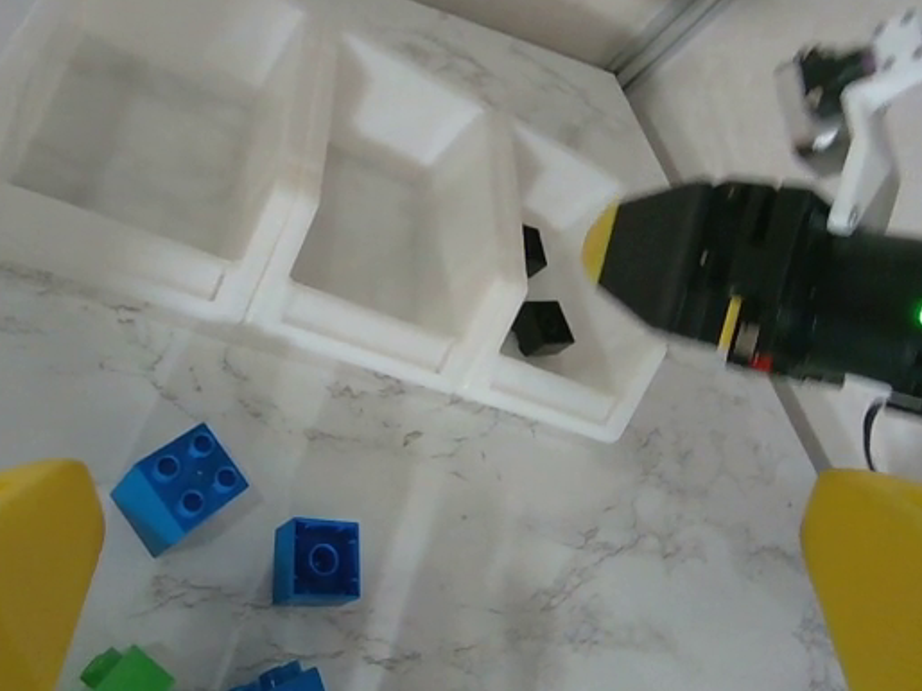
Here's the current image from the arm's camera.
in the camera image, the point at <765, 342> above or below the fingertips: above
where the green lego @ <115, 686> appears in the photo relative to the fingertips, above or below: below
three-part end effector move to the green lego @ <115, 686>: 108 millimeters left; 150 millimeters down; 60 millimeters forward
